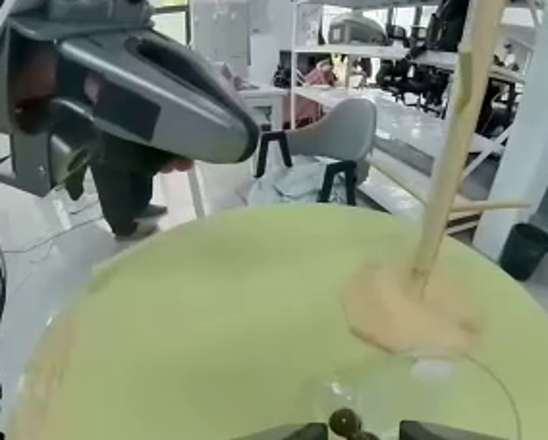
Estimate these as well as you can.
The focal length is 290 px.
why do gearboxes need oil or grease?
Lubricant cuts friction and wear between the gear teeth and helps carry heat away.
Give the depth of the spot at pixel (479,22) relative to the camera. Use cm.
15.7
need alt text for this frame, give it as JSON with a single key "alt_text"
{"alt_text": "Wrist camera view of a wooden stand with pegs on a yellow-green table, with a grey robot arm at the upper left and a workspace behind"}
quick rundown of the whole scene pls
The camera looks across a yellow-green table with a wooden post stand on the right and a clear, rounded object near the bottom edge. A dark grey robot arm reaches in from the upper left. Behind the table there's a grey chair, white shelving and a bright indoor workspace.
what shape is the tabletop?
The tabletop is round.
Is it the case that the cup located at (433,392) is closer to the camera than the spot at pixel (537,134)? Yes or no?
yes
How far away does the mug tree located at (437,215) sit from the point where this was shot in cm?
22.7
